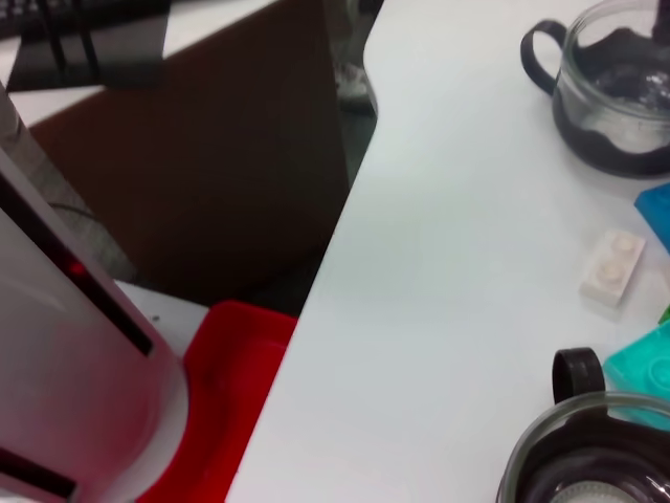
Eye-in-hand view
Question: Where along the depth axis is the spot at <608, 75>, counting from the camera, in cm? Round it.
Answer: 31 centimeters

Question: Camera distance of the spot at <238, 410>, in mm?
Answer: 748 millimeters

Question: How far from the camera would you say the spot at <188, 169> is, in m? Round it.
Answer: 0.82 meters

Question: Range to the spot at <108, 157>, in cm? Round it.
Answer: 74 centimeters

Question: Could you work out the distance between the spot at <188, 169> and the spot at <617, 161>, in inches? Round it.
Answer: 25 inches

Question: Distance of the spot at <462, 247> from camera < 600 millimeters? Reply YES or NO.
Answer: YES

